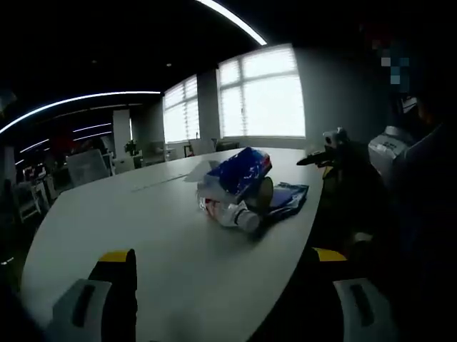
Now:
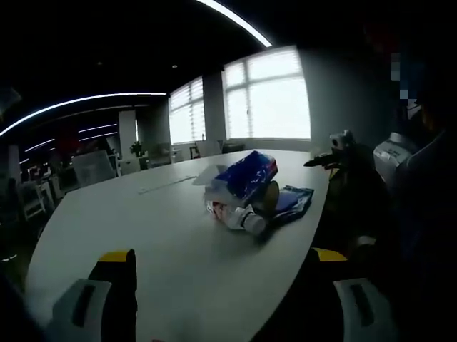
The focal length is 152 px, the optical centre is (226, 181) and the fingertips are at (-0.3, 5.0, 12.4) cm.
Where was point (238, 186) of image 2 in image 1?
[231, 182]
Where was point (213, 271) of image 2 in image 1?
[206, 270]
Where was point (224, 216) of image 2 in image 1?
[217, 214]
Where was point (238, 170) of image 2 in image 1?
[231, 166]
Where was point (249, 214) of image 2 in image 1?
[242, 210]
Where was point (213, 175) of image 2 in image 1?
[205, 171]
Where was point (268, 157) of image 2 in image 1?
[262, 153]
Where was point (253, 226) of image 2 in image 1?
[246, 222]
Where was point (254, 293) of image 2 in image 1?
[249, 291]
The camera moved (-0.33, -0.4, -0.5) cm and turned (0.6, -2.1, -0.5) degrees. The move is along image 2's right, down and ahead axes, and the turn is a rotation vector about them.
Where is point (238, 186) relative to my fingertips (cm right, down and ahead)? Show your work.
Match in image 1: (231, 182)
Lens distortion: small
With the camera's turn undone = (231, 182) rotated by (-0.6, 2.1, 0.5) degrees = (237, 184)
Shift in y = 184 - 186 = -2 px, too small to triangulate
Depth ≈ 26.0 cm
Right of the camera ≈ 2.1 cm
Down from the camera ≈ 1.0 cm
From the fingertips = (right, down, depth) - fingertips = (2.1, 1.0, 26.0) - (-0.3, 5.0, 12.4) = (2.4, -4.0, 13.6) cm
Between the fingers? no
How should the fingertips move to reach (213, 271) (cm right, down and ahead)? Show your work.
Match in image 1: (206, 270)
Lens distortion: too large to triangulate
Depth ≈ 18.7 cm
Right of the camera ≈ -1.8 cm
Down from the camera ≈ 12.9 cm
From the fingertips = (right, down, depth) - fingertips = (-1.8, 12.9, 18.7) - (-0.3, 5.0, 12.4) = (-1.5, 7.9, 6.3) cm
Between the fingers? no
